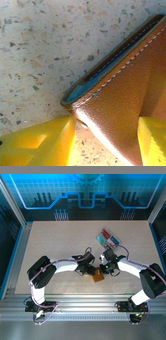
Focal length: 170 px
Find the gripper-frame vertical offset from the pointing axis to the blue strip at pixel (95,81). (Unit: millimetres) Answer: From the hand camera's perspective, the blue strip at pixel (95,81) is offset from the gripper centerline by 30 millimeters up.
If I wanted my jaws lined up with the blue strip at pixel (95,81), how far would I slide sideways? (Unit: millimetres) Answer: In the left-right direction, the blue strip at pixel (95,81) is displaced from the claw by 5 millimeters left.
